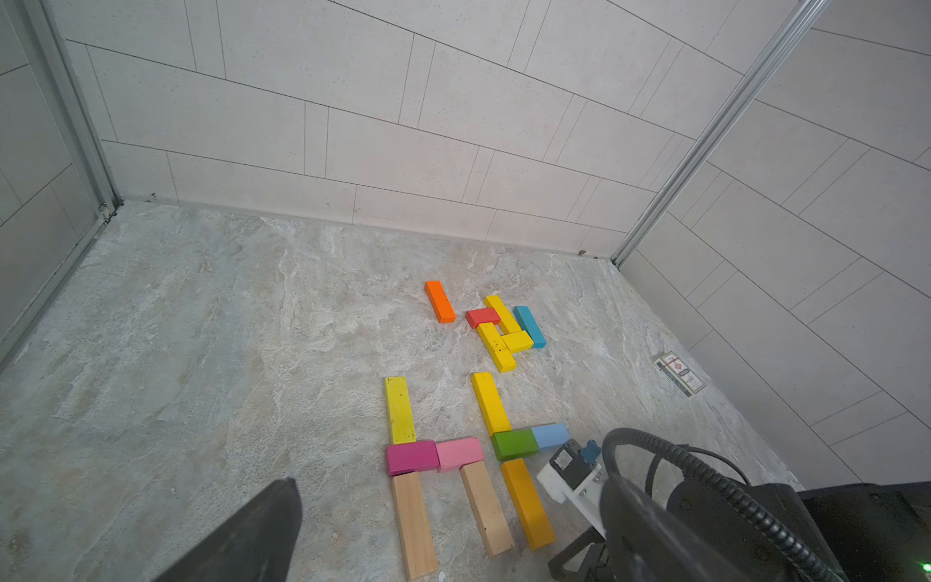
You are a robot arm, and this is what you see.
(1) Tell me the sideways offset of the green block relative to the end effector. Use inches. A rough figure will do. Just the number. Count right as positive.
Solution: +3
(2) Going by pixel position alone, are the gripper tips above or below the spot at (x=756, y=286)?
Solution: below
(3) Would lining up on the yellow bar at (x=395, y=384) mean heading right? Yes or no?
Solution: no
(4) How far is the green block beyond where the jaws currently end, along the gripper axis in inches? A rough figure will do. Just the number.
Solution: 10
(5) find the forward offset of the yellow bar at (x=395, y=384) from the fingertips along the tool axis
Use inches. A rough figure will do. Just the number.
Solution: 11
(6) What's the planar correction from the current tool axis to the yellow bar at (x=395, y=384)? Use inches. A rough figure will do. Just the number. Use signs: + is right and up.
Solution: -3, -8
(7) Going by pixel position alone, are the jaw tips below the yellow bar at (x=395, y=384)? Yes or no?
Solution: yes
